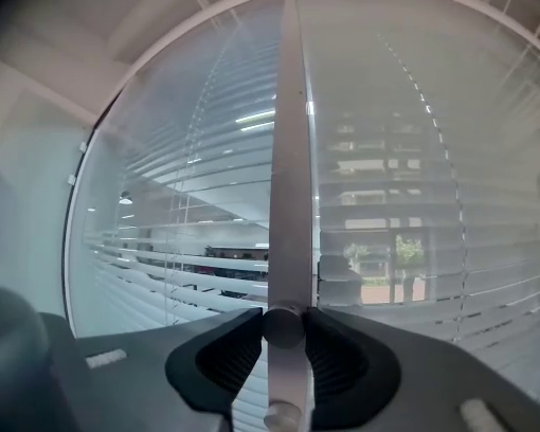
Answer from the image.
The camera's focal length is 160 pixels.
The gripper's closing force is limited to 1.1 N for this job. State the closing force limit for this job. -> 1.1 N
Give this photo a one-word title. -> Blinds
Tell me how far into the scene the small round grey metal knob @ [283, 326] sits, measured from the camera. -> 8.8 cm
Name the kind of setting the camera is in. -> Indoors, facing a glass partition
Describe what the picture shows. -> A dark two-fingered gripper is in front of a metal post between glass panels with white horizontal blinds.
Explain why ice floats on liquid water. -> Ice is less dense than liquid water.
So how far away from us is the point at [244, 324] in this picture? -> 7.2 cm
